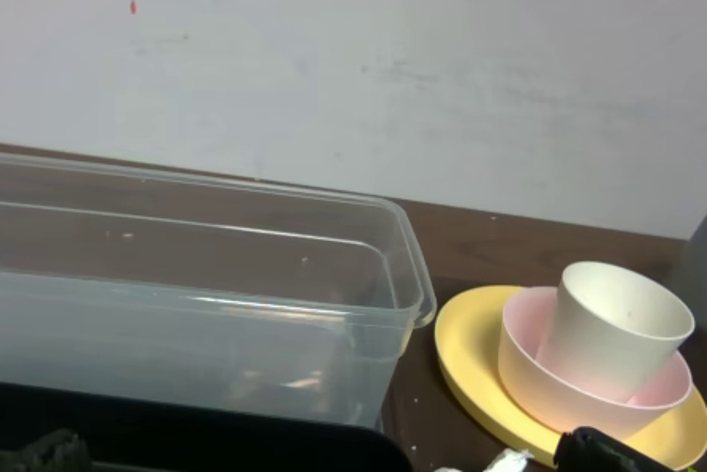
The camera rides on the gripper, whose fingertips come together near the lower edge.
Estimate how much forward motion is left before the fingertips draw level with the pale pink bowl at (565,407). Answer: 17.0cm
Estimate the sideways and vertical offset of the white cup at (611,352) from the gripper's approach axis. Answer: Right 16.4cm, down 9.4cm
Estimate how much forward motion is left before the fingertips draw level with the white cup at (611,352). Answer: 17.0cm
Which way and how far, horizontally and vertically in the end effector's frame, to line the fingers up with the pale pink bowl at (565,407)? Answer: Right 14.6cm, down 13.4cm
